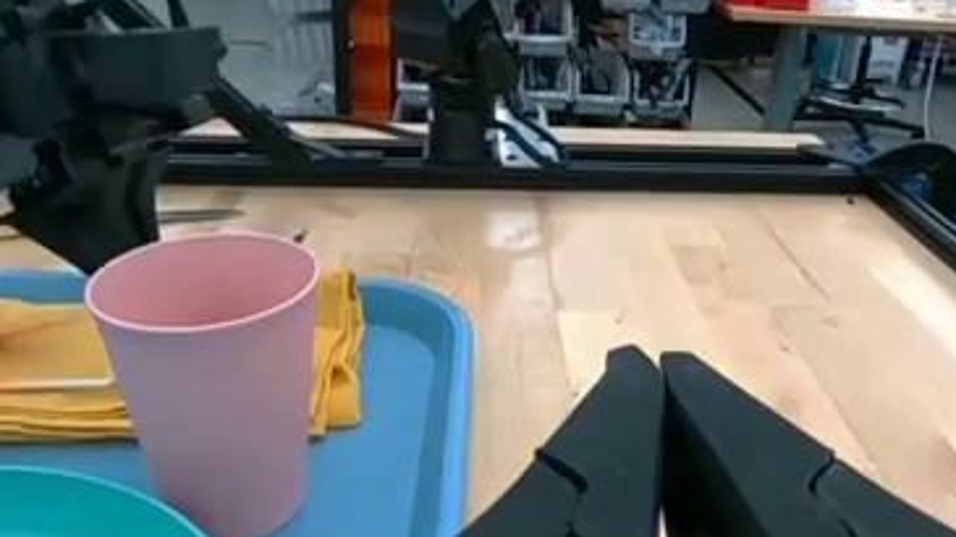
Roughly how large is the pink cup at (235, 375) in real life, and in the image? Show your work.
Physical size ≈ 11.8 cm
Endpoints: (185, 236), (288, 519)
Apparent size = √((288 - 185)² + (519 - 236)²) = 301 px
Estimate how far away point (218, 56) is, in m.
0.390
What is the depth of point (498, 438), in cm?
40.2
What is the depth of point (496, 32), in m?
0.671
